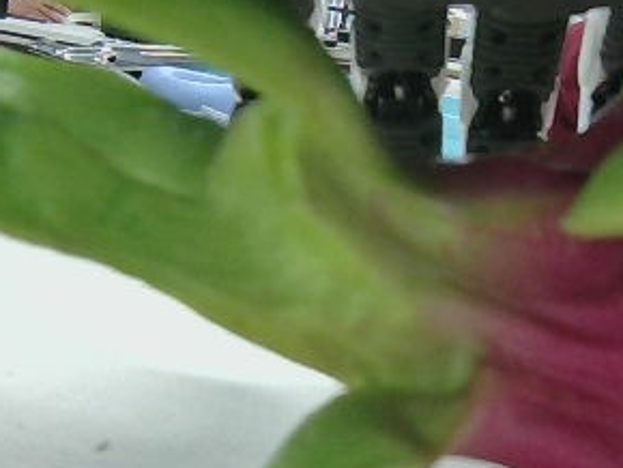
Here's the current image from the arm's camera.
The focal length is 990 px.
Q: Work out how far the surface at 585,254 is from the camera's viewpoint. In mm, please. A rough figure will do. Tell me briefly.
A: The z-distance from the camera to the surface at 585,254 is 105 millimeters.
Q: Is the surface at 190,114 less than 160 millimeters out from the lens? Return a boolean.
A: True
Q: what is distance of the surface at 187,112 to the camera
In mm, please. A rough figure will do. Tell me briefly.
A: The estimated depth of the surface at 187,112 from the camera is 119 millimeters.
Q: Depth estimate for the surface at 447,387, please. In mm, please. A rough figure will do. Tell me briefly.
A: The distance between the lens and the surface at 447,387 is 109 millimeters.
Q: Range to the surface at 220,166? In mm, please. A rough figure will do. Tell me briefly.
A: In camera coordinates, the surface at 220,166 has a depth of 108 millimeters.
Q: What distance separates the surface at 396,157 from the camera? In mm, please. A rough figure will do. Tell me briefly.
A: The distance between the lens and the surface at 396,157 is 109 millimeters.
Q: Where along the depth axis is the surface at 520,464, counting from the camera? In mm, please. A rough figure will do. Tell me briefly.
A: From the lens, the surface at 520,464 is about 108 millimeters away.
